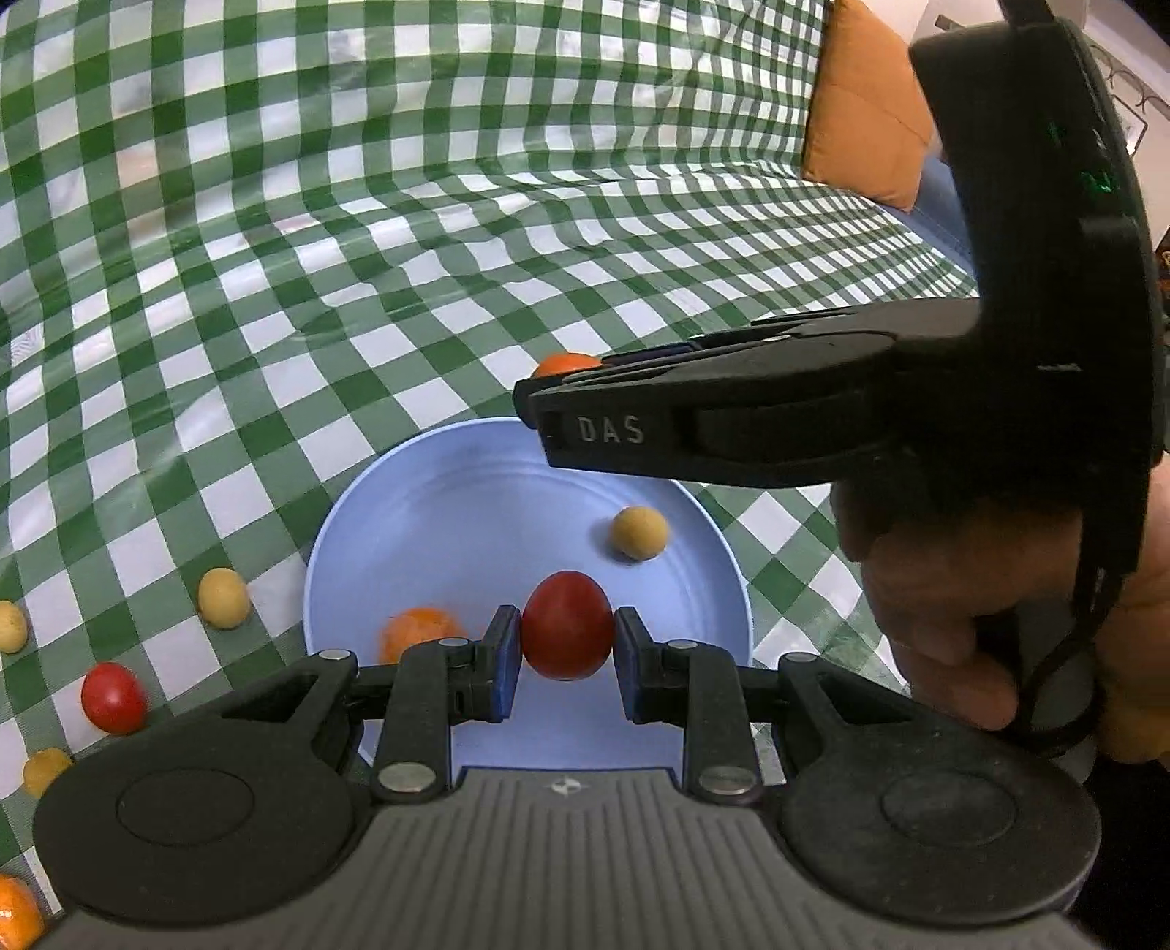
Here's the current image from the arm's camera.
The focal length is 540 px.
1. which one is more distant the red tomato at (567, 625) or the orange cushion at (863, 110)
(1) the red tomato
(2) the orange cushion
(2) the orange cushion
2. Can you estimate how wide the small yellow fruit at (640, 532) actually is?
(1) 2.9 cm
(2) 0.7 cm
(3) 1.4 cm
(1) 2.9 cm
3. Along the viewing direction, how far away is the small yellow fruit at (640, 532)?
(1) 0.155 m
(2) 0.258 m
(2) 0.258 m
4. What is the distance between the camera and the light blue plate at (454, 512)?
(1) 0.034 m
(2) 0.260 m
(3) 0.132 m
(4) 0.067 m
(2) 0.260 m
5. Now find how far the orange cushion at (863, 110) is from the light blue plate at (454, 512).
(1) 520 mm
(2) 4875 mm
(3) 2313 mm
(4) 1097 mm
(4) 1097 mm
